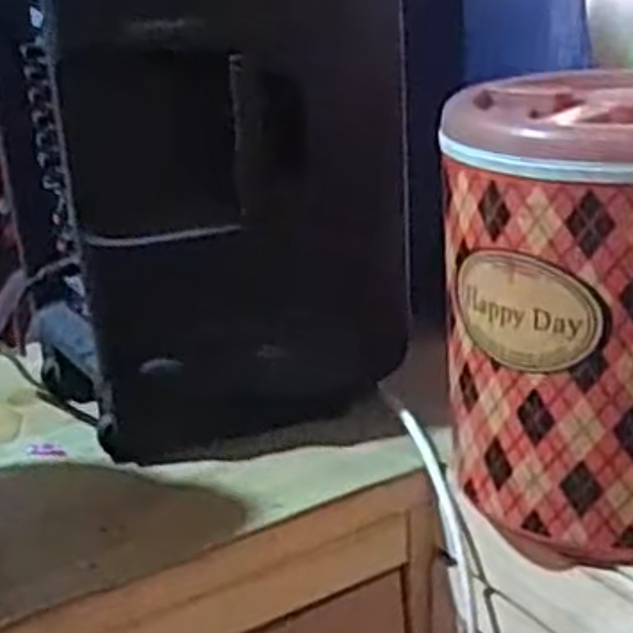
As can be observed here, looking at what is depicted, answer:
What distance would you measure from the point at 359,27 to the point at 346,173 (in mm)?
124

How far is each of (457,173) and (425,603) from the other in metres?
0.427

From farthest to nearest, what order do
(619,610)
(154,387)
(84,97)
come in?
(154,387), (84,97), (619,610)

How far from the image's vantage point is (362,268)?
3.197 feet

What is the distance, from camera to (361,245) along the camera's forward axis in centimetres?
96.7

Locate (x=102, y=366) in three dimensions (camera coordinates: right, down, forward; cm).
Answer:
(-19.1, 4.5, 96.5)

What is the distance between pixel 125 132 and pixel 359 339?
284 mm

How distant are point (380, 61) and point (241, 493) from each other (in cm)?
39.5

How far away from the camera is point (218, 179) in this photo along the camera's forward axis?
2.957 feet

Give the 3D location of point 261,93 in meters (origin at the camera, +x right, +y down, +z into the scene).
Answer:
(-0.045, -0.184, 0.882)

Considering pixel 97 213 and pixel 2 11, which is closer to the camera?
pixel 97 213

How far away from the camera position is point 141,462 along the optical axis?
0.988 metres

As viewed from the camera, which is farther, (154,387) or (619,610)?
(154,387)

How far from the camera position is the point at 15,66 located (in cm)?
102.1

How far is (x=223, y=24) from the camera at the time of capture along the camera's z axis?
867 millimetres

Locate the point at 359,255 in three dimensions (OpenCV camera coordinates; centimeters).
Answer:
(3.9, -5.5, 96.8)

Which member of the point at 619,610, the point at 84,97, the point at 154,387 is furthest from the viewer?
the point at 154,387

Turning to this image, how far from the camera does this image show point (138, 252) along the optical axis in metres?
0.907

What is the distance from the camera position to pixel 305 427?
0.999m

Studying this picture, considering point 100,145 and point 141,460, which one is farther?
point 141,460

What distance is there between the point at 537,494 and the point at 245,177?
357mm

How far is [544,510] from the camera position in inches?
30.73

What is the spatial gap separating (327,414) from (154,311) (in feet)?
0.637
